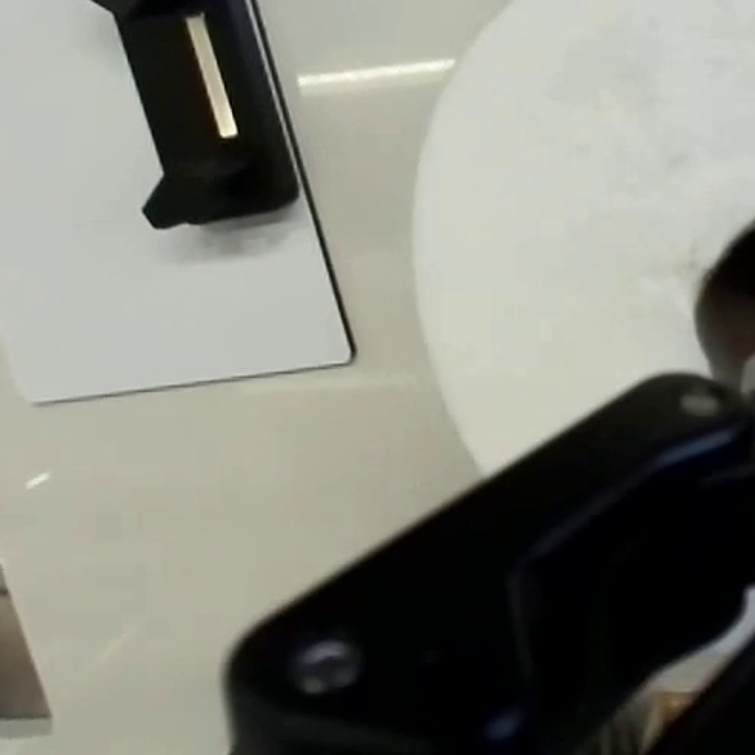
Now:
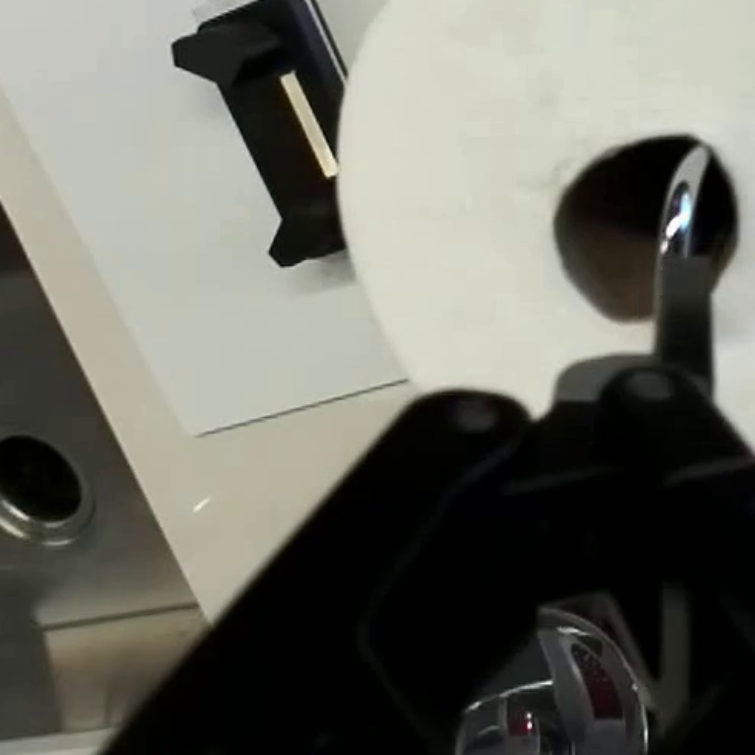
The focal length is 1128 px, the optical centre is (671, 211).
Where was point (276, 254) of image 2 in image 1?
[150, 213]
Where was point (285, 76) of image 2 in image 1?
[191, 17]
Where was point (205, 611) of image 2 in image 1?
[22, 598]
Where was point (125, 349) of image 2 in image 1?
out of view
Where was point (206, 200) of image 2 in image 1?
[86, 144]
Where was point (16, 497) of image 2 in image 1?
out of view
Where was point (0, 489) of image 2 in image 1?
out of view
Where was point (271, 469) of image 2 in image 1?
[118, 451]
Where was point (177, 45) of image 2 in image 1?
out of view
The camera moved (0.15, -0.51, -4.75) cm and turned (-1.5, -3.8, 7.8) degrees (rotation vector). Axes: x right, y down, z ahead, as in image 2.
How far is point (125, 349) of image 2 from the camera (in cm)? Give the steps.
In image 1: out of view, so can't triangulate
Depth ≈ 69.7 cm
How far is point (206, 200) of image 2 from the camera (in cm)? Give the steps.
In image 1: (86, 144)
Lens distortion: small
Corrected for the turn = (86, 144) rotated by (1.5, 3.8, -7.8) degrees = (172, 190)
Parallax in x = 172 − 206 = -34 px
Pixels from centre = 172 − 671 = -499 px
Depth = (focal length × move right − pixels from centre × move ahead) / parallax = (1128 × 0.15 − (-499) × (-4.75)) / (-34) = (169.2 − 2370.25) / (-34) = -2201.05 / (-34) = 64.7 cm
